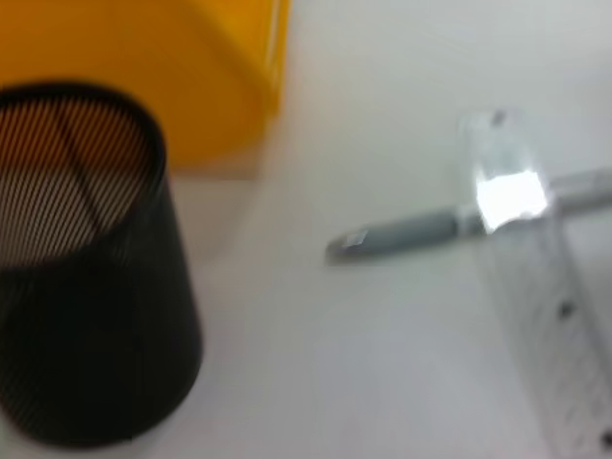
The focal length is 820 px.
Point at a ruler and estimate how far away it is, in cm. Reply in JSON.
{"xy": [587, 420], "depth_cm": 28.3}
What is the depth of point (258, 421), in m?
0.289
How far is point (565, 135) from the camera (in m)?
0.388
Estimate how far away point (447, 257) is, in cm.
33.7
